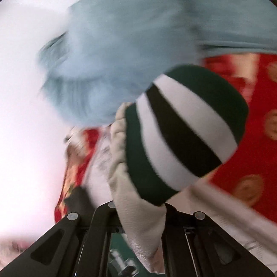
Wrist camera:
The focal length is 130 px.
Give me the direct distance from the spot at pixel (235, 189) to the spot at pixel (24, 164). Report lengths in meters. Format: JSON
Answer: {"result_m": 1.316}
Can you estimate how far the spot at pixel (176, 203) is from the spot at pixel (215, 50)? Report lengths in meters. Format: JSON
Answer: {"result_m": 0.328}
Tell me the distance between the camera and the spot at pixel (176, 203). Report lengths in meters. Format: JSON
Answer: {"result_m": 0.208}
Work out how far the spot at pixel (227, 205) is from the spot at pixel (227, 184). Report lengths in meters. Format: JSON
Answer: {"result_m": 0.032}
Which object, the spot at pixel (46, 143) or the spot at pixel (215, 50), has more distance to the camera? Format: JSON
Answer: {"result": "spot at pixel (46, 143)"}
